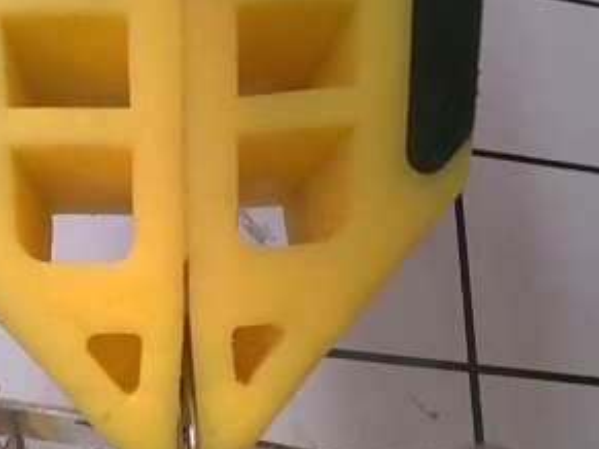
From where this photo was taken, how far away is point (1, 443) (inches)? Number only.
10.5
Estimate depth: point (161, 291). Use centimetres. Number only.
7.1
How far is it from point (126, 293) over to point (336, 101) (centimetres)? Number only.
2.5
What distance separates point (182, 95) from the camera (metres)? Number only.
0.067
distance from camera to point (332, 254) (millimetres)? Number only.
73
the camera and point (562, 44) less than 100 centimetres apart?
Yes
